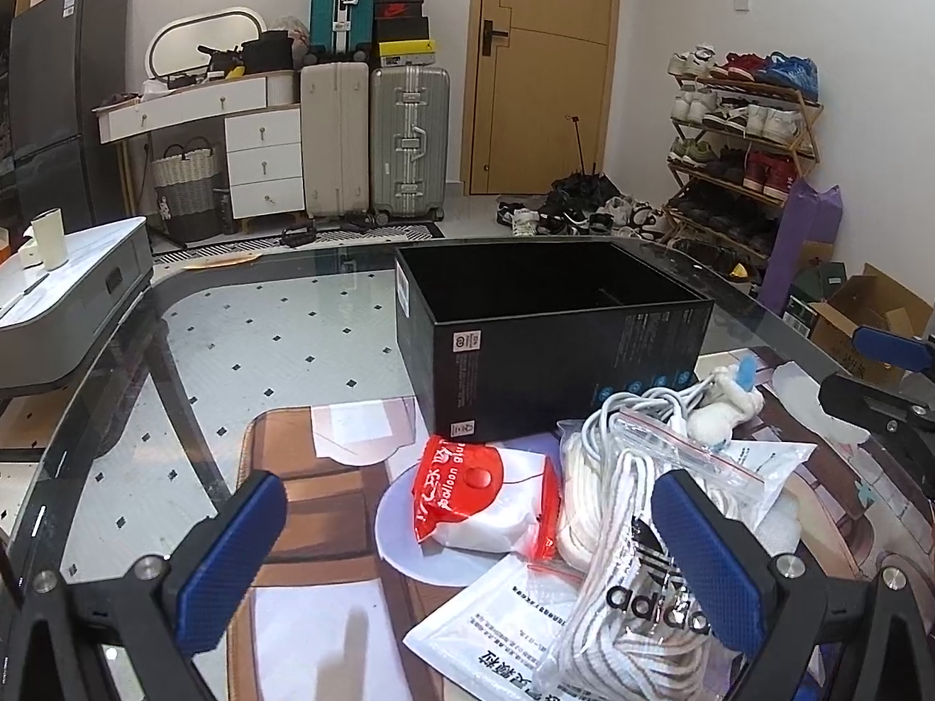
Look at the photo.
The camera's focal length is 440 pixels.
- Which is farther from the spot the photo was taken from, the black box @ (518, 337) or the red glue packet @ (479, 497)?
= black box
